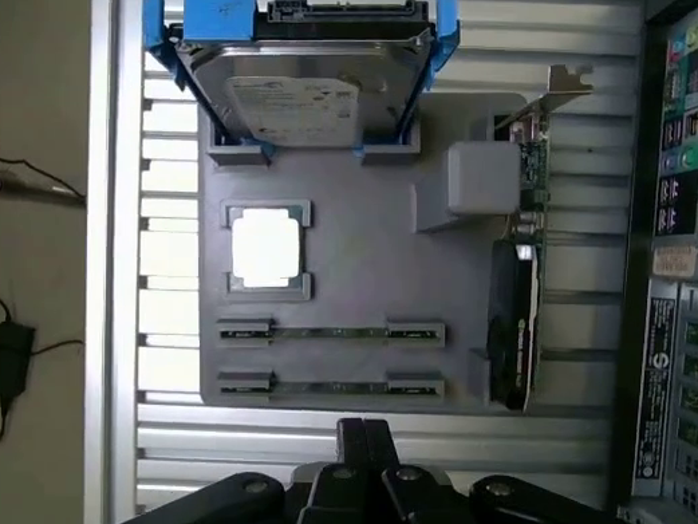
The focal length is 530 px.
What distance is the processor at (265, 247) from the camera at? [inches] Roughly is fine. Around 13 in.
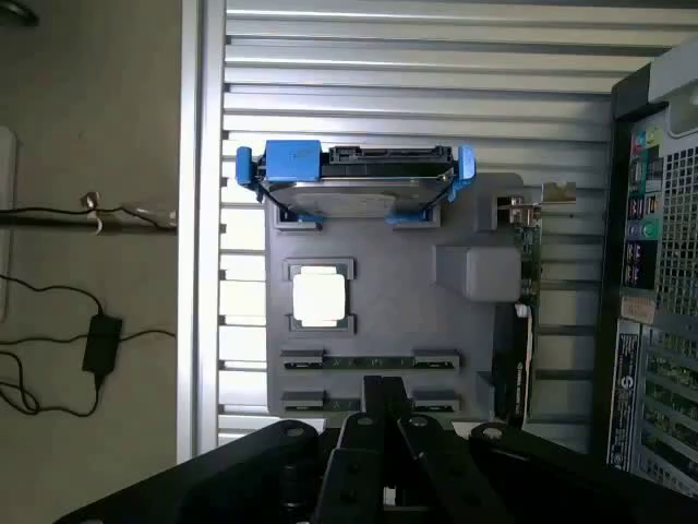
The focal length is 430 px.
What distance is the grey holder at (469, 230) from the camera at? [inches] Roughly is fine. Around 14 in.
